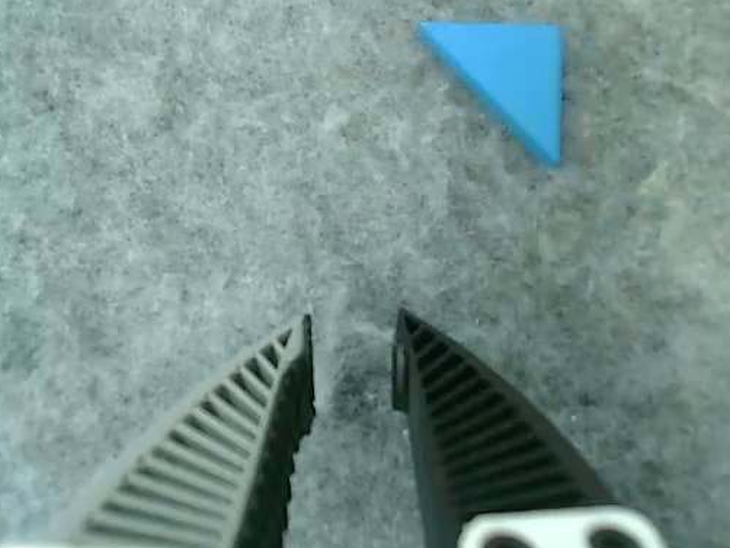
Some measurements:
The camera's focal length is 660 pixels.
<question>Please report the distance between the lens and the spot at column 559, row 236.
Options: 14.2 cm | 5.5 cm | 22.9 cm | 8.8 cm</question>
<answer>14.2 cm</answer>
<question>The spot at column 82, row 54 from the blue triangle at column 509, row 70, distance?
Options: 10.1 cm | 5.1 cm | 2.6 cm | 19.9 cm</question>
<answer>10.1 cm</answer>
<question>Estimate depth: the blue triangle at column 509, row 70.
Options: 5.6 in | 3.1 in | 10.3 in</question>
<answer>5.6 in</answer>
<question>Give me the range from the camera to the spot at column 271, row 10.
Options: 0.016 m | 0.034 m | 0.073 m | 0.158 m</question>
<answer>0.158 m</answer>
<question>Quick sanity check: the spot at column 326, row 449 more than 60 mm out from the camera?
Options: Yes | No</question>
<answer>Yes</answer>
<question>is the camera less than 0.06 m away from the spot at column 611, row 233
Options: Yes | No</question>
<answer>No</answer>
